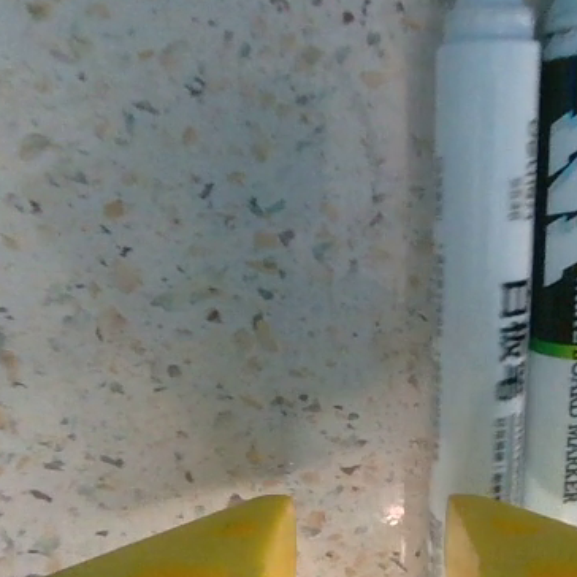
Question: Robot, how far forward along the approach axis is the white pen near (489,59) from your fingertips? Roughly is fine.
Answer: 2 cm

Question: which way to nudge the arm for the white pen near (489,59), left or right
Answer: right

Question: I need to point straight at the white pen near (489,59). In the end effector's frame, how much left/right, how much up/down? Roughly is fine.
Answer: right by 2 cm and up by 6 cm

